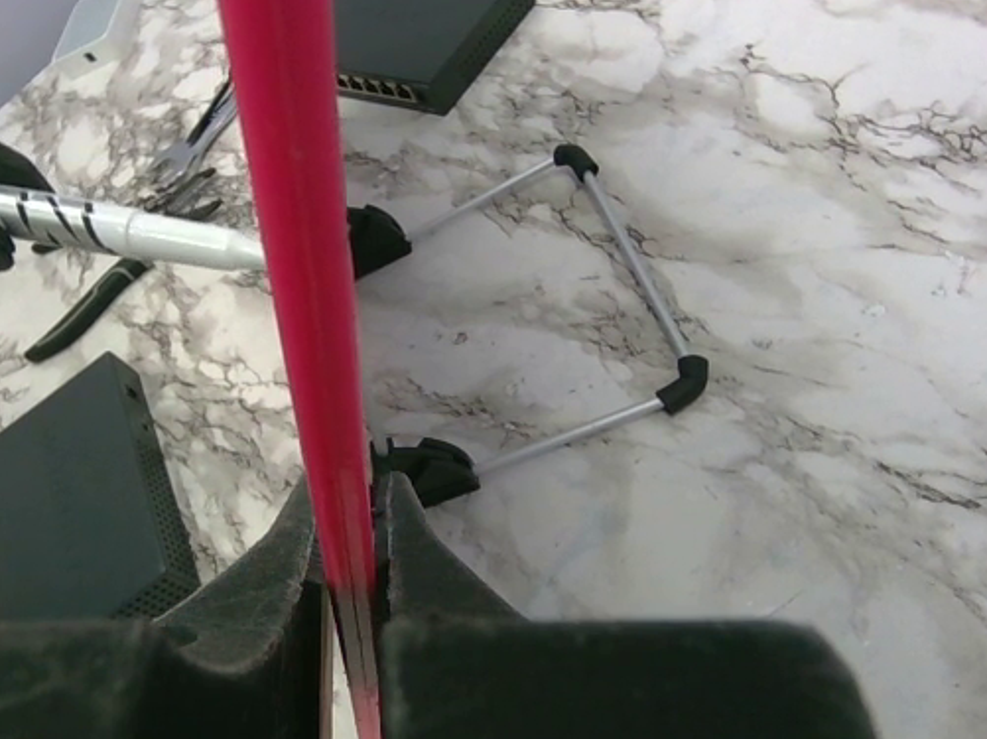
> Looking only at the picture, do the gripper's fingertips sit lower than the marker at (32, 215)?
Yes.
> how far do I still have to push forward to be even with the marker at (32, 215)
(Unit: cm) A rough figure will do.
4 centimeters.
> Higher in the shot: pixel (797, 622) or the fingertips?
The fingertips.
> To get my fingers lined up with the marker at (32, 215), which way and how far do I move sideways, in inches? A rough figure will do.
Left 3 inches.
